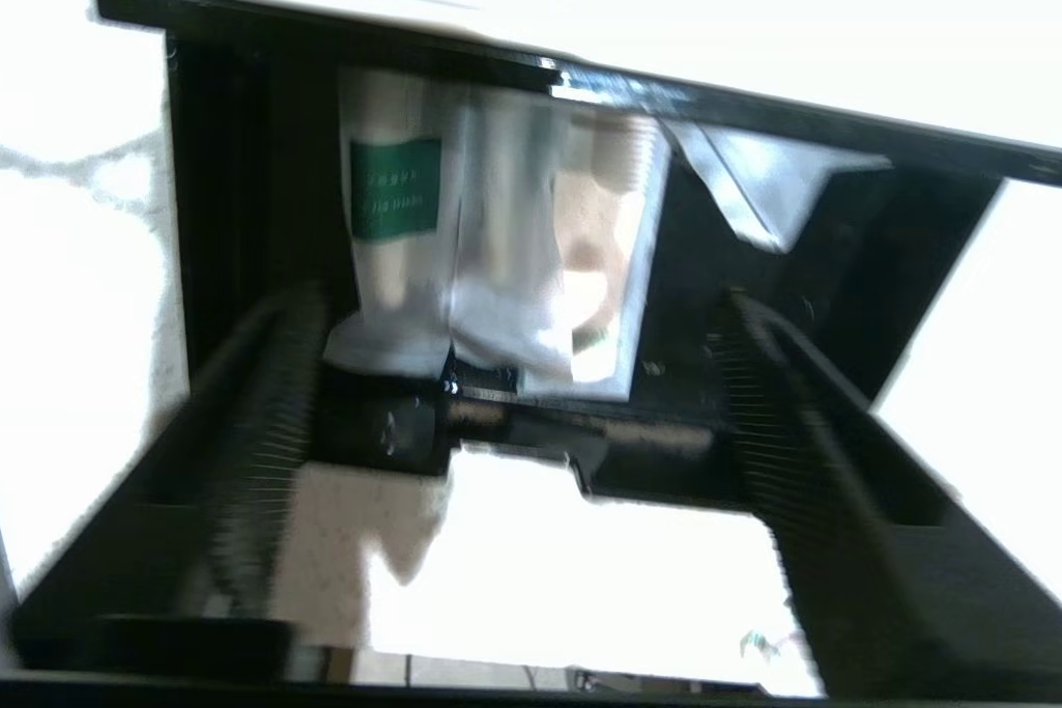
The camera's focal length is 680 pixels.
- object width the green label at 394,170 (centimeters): 2.5
